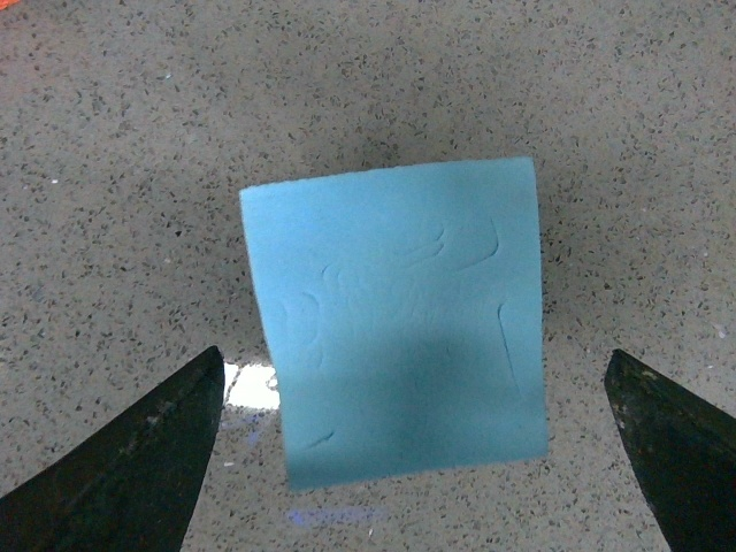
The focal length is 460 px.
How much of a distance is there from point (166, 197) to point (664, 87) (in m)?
0.24

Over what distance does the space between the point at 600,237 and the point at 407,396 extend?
0.17 meters

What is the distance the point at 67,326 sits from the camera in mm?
195

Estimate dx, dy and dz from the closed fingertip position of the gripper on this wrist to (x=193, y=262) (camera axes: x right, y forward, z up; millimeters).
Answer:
(-86, 97, 27)

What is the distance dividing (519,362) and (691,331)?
0.18m

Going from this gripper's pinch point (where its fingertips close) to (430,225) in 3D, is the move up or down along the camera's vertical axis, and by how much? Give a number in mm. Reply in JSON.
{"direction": "up", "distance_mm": 29}

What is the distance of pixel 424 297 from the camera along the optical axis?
87 millimetres

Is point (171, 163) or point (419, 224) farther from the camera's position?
point (171, 163)

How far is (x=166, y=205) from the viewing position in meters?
0.20

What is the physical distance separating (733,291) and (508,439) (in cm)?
20.1

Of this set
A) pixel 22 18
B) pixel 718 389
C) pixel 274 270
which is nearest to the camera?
pixel 274 270

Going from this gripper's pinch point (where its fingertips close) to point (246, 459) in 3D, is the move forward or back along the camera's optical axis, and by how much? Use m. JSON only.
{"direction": "forward", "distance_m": 0.100}

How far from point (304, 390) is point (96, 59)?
0.623 feet

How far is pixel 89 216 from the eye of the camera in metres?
0.20

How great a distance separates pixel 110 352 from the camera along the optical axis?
0.20m

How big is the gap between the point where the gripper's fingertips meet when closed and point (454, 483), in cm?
13.4

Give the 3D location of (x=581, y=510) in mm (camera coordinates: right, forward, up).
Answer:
(101, 215, -107)

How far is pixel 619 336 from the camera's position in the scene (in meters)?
0.22

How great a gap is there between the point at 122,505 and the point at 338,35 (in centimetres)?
19.9

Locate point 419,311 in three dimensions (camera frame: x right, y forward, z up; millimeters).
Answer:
(10, 87, -5)

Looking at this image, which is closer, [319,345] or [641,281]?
[319,345]

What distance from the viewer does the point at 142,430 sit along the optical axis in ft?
0.24

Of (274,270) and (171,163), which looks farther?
(171,163)

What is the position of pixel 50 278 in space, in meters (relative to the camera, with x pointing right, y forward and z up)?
(-0.135, 0.194, 0.002)

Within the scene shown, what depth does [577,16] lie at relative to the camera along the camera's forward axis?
21.3 cm

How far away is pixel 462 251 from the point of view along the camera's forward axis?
88 mm

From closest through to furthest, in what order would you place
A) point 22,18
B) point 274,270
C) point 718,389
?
point 274,270, point 22,18, point 718,389
